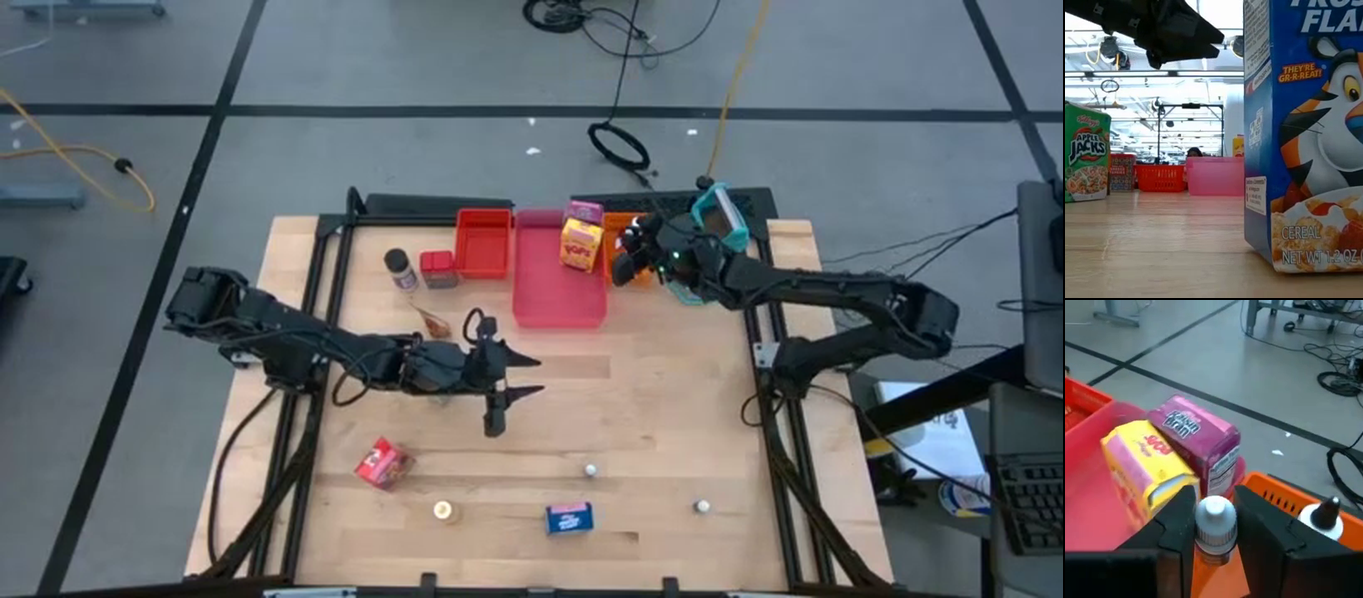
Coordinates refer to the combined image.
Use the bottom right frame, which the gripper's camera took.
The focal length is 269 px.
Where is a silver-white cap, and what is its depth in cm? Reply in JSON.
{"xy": [1215, 523], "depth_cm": 9.1}
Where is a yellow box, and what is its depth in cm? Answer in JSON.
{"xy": [1142, 466], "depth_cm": 17.4}
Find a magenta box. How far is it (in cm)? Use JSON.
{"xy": [1197, 437], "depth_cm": 19.7}
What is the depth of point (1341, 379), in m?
1.958
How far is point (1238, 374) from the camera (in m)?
2.078
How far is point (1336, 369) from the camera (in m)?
2.069
